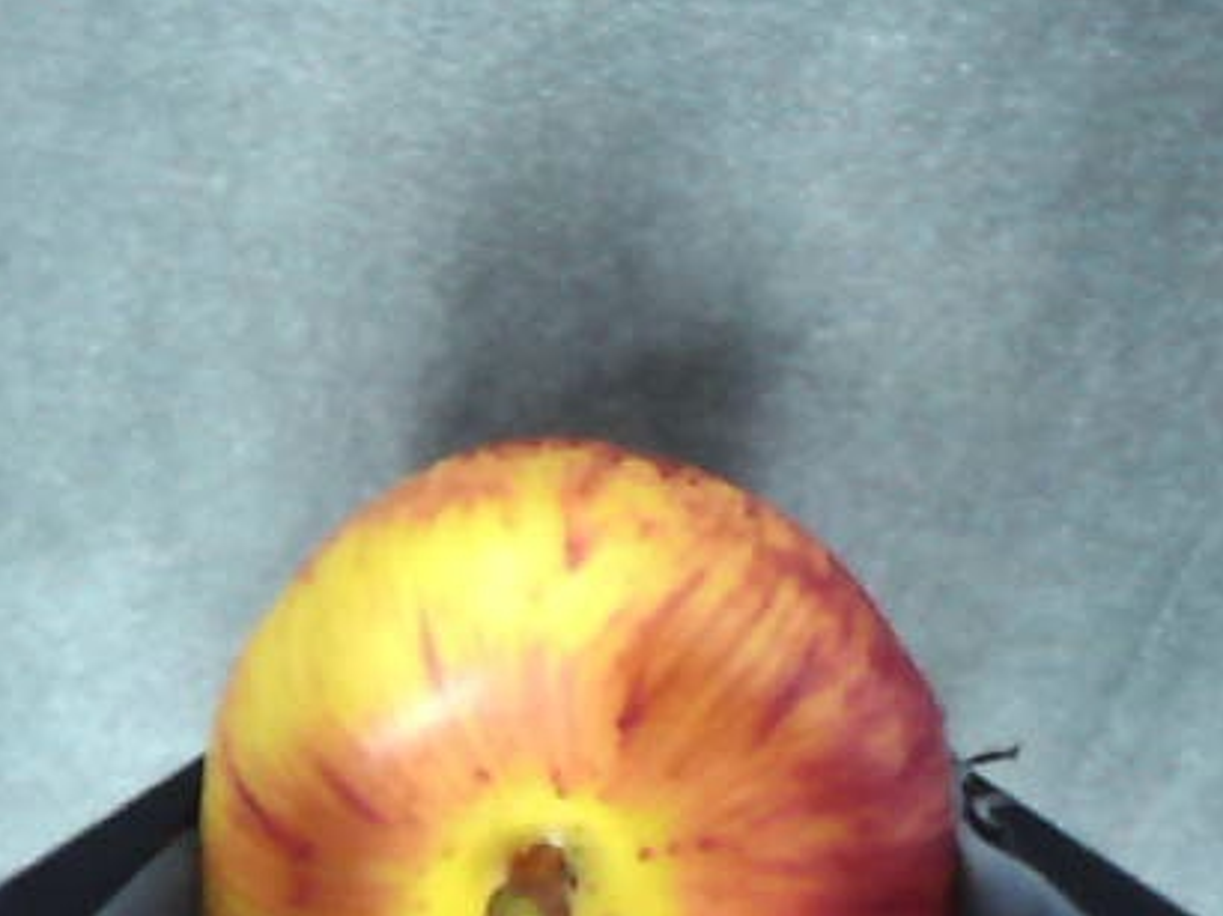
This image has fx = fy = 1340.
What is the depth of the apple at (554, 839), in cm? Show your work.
True size ≈ 5.9 cm
Edges: (205, 852), (953, 826)
Size in the image = √((953 - 205)² + (852 - 826)²) = 748 px
Distance = focal length × true size / size in the image = 1340 × 5.9 / 748 = 10.6 cm
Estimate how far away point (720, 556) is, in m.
0.102
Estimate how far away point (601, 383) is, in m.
0.166
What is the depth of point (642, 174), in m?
0.164
